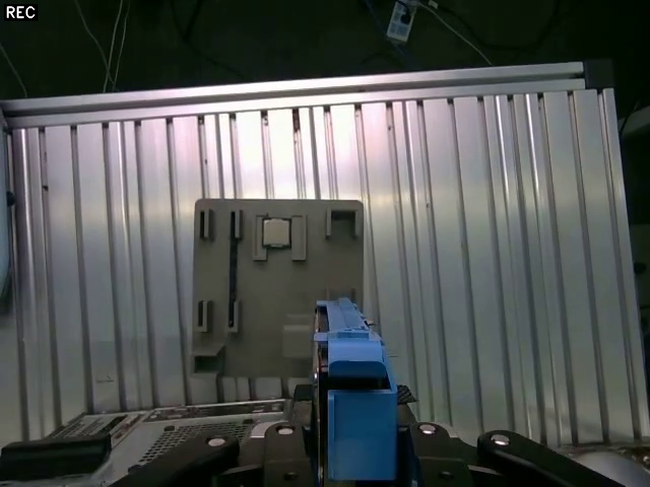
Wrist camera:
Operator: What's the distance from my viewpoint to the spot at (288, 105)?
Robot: 0.510 m
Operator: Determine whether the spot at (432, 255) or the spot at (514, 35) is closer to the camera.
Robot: The spot at (432, 255)
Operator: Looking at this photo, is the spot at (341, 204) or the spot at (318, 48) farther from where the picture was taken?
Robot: The spot at (318, 48)
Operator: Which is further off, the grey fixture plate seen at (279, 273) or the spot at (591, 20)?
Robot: The spot at (591, 20)
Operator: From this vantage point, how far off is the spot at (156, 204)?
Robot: 0.501 m
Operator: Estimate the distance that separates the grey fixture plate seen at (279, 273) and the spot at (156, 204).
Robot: 0.177 m
